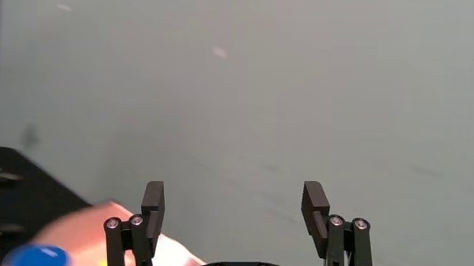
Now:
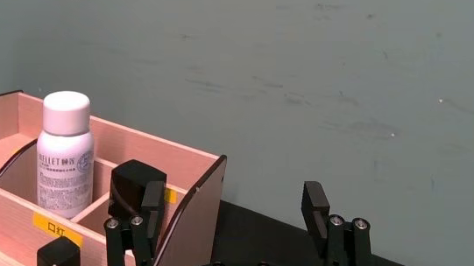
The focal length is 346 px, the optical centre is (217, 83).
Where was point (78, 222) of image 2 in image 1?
out of view
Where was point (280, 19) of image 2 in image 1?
[374, 174]
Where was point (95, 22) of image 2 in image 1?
[187, 135]
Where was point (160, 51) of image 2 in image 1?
[246, 176]
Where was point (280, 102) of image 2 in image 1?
hidden
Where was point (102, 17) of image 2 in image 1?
[195, 131]
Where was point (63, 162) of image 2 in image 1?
out of view
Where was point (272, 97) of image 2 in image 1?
hidden
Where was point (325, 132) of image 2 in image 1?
out of view
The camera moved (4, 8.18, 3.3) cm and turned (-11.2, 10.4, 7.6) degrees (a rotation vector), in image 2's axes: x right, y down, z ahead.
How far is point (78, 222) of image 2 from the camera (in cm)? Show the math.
In image 1: out of view, so can't triangulate
Depth ≈ 27.0 cm
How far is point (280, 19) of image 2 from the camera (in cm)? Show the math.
In image 1: (374, 174)
Lens distortion: small
Corrected for the turn = (374, 174) rotated by (11.2, -10.4, -7.6) degrees = (306, 85)
Shift in y = 85 − 19 = 66 px
Pixels from centre = 85 − 83 = 2 px
Depth = (focal length × move down − pixels from centre × move ahead) / shift = (346 × 8.18 − 2 × 3.3) / 66 = (2830.28 − 6.6) / 66 = 2823.68 / 66 = 42.8 cm
